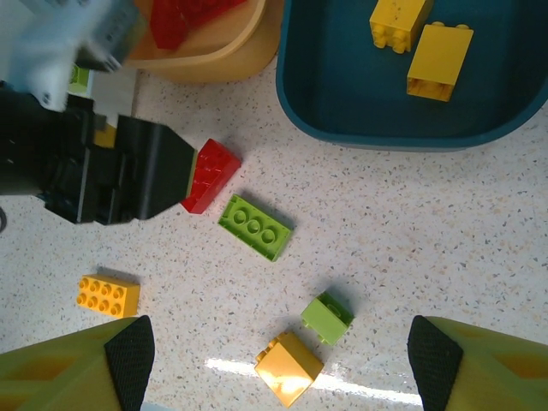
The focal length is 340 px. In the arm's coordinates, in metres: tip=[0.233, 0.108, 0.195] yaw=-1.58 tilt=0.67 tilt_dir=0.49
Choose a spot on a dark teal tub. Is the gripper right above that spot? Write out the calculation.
Dark teal tub: at (342, 94)
Going straight down, the gripper lands at: (362, 276)
Offset right in the image: about -0.009 m
Offset up in the image: about 0.151 m
Image right, in the arm's axes = (cos(yaw), sin(yaw)) = (cos(-1.58), sin(-1.58)) = (-0.009, -1.000)
Image up, in the arm's axes = (-sin(yaw), cos(yaw)) = (1.000, -0.009)
Move = offset right * image right + offset up * image up = -0.009 * (-0.009, -1.000) + 0.151 * (1.000, -0.009) = (0.151, 0.008) m
Goal = tip + move = (0.233, 0.108) + (0.151, 0.008) = (0.384, 0.116) m
Distance to move = sqrt(0.151^2 + 0.008^2) = 0.151 m
Lined up (within 0.02 m)? 0.151 >= 0.02, so no
